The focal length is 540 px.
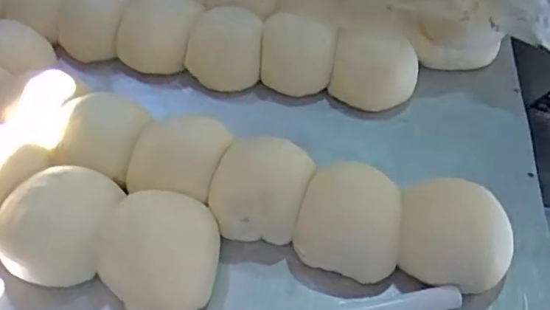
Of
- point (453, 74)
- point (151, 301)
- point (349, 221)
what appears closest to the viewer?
point (151, 301)

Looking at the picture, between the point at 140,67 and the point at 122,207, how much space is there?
303 mm

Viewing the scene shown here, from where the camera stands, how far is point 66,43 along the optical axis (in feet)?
2.509

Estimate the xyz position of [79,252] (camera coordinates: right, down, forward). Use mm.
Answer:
(-185, 91, 508)

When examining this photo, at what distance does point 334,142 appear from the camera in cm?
69.9

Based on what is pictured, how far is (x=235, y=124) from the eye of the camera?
691mm

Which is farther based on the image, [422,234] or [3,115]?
[3,115]

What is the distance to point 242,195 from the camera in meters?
0.552

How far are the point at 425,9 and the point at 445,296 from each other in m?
0.372

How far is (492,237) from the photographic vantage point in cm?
52.9

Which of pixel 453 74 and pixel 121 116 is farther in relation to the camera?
pixel 453 74

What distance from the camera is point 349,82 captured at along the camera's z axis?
82.4 cm

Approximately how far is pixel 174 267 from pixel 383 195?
0.727 ft

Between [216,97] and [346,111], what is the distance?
17.4cm

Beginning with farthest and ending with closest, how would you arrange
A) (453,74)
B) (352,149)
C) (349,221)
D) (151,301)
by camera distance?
1. (453,74)
2. (352,149)
3. (349,221)
4. (151,301)

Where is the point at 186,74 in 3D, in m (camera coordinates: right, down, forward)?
(-0.122, -0.110, 0.742)

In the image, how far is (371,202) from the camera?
0.554 m

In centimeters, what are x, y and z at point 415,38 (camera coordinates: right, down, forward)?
(19.4, -16.1, 74.2)

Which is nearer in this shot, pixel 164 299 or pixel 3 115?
pixel 164 299

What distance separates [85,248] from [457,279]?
360 millimetres

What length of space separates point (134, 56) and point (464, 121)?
461 millimetres

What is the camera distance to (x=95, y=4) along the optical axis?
0.758 metres

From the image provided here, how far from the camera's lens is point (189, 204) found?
541mm
